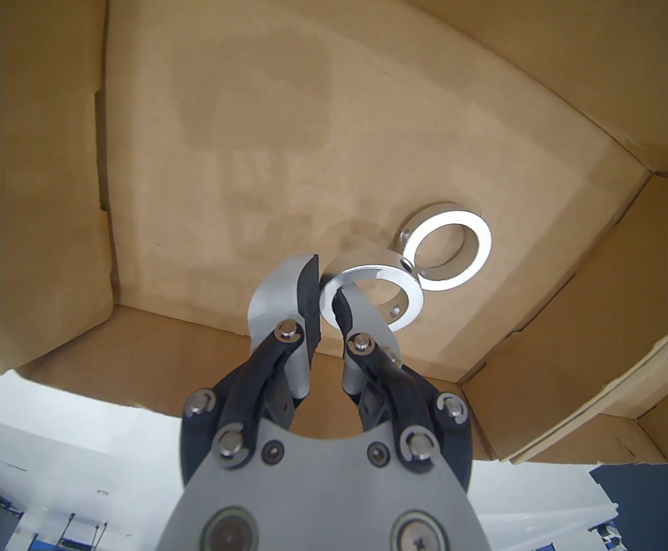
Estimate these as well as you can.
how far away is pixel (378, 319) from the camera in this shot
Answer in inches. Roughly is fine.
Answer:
4in
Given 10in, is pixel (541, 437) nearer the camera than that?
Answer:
Yes
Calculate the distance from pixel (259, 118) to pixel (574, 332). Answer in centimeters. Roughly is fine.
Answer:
22cm
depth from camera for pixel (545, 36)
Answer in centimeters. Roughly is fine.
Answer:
8cm
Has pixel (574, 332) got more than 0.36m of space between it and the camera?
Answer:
No
